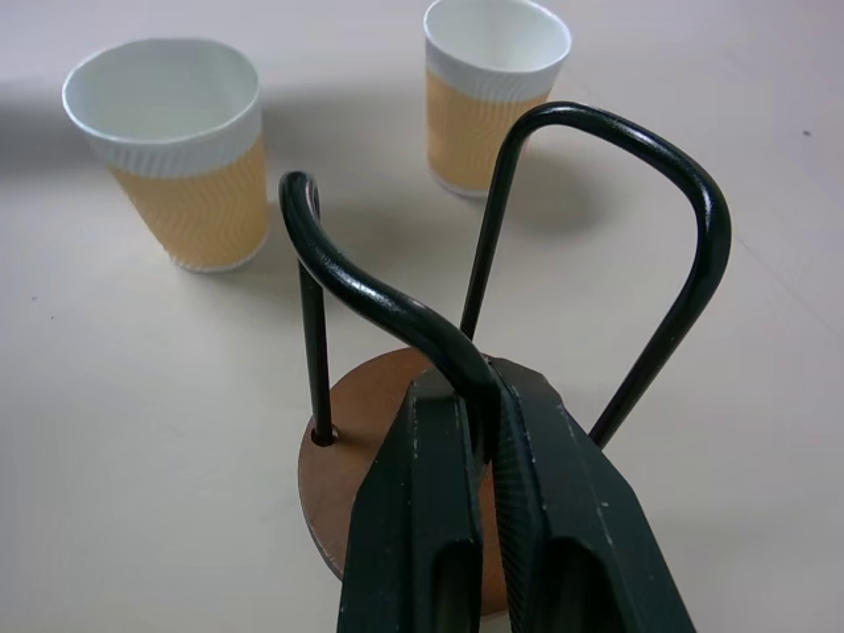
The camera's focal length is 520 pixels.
(1) What does the white-rimmed paper cup @ <165, 111> measure across?
Solution: approx. 71 millimetres
(2) How far back from the lens is the white-rimmed paper cup @ <165, 111>?
Solution: approx. 239 millimetres
